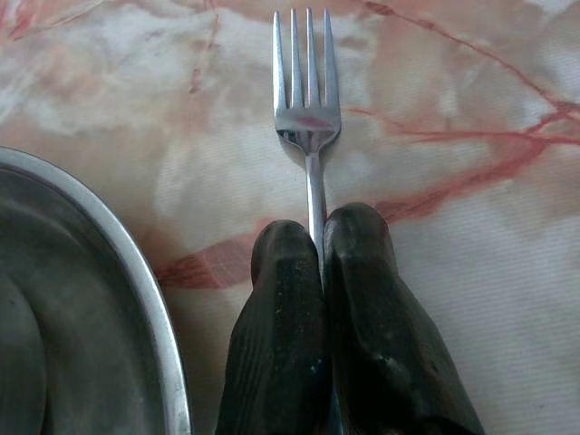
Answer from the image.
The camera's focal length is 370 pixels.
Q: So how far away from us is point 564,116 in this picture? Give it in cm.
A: About 12.0 centimetres from the camera.
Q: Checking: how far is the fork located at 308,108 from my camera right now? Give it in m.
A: Its depth is about 0.137 metres.
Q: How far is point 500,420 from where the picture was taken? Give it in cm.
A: The depth is 8.9 centimetres.
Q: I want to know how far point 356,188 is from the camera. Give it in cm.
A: It's about 12.1 centimetres away.
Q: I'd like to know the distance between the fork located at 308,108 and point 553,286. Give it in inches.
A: Somewhere around 3.7 inches.
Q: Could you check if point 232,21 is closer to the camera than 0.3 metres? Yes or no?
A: Yes
